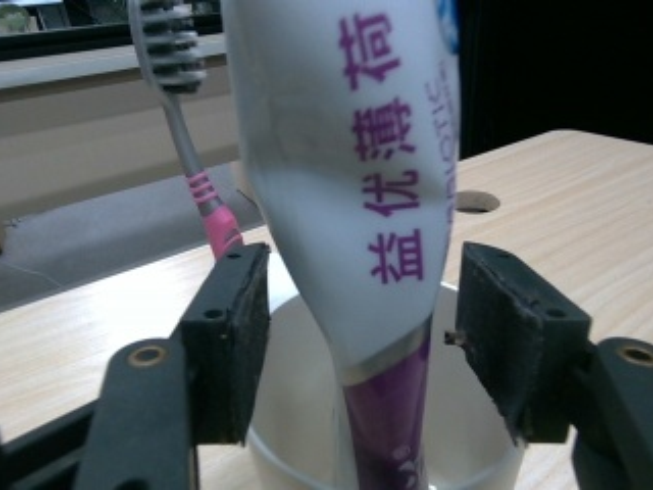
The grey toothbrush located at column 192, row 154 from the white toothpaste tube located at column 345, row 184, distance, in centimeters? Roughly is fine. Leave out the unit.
9
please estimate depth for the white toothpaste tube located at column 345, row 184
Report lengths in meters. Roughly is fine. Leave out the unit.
0.07
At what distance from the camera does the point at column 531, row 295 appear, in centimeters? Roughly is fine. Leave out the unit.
8
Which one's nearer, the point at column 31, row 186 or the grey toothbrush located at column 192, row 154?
grey toothbrush located at column 192, row 154
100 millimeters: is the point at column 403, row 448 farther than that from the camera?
No.
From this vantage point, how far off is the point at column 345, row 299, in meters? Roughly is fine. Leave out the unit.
0.07
